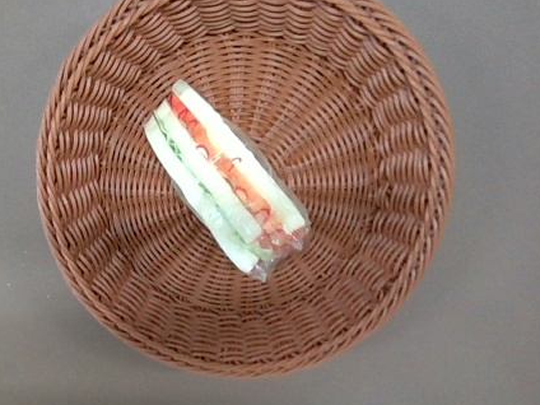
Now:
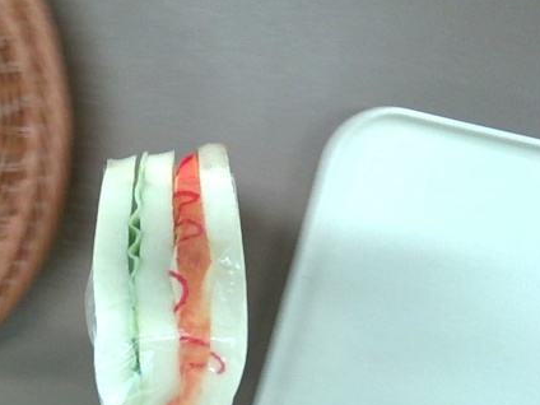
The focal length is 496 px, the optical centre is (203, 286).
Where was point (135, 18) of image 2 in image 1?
[434, 40]
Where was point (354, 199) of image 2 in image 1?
out of view
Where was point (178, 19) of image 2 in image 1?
[467, 29]
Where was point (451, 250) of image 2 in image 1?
out of view
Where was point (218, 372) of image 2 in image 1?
out of view
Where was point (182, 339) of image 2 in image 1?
out of view
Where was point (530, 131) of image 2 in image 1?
out of view
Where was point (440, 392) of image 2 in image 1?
out of view
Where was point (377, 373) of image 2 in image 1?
out of view
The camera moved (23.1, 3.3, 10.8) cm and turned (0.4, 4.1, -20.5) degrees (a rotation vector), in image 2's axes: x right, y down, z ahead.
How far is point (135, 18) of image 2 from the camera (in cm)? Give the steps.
Same point in image 1: (434, 40)
Lens distortion: small
With the camera's turn undone = (434, 40) rotated by (-0.4, -4.1, 20.5) degrees = (459, 139)
Parallax in x = 459 − 135 = 324 px
Pixels from centre = 459 − 203 = 256 px
Depth = (focal length × move right − pixels from centre × move ahead) / parallax = (496 × 23.1 − 256 × 10.8) / 324 = (11457.6 − 2764.8) / 324 = 8692.8 / 324 = 26.8 cm
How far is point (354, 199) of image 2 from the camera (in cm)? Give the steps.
Same point in image 1: out of view, so can't triangulate
Estimated depth ≈ 28.3 cm
